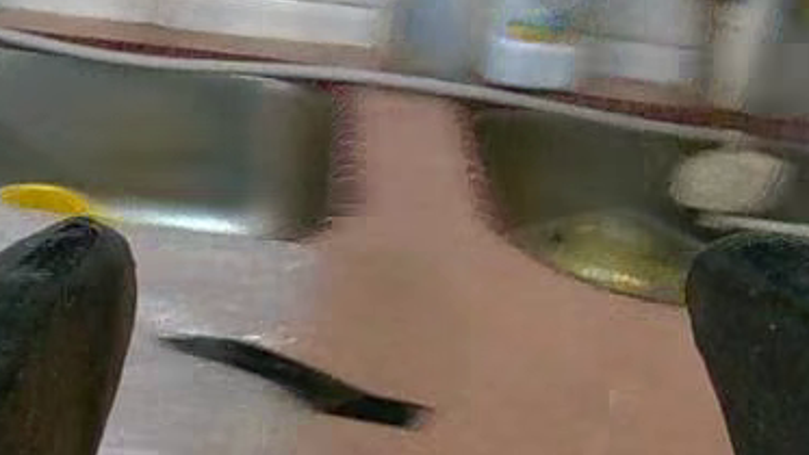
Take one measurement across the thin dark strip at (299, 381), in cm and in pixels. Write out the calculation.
True size ≈ 8.9 cm
Edges: (177, 334), (416, 426)
Apparent size = √((416 - 177)² + (426 - 334)²) = 256 px
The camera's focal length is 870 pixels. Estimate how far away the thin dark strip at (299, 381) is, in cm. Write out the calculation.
Depth = focal length · true size / apparent size = 870 · 8.9 / 256 = 30.2 cm
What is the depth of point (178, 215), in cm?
72.6
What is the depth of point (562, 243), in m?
0.686
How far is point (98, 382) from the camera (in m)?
0.088
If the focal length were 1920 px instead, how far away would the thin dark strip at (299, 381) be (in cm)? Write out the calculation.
Depth = focal length · true size / apparent size = 1920 · 8.9 / 256 = 66.8 cm
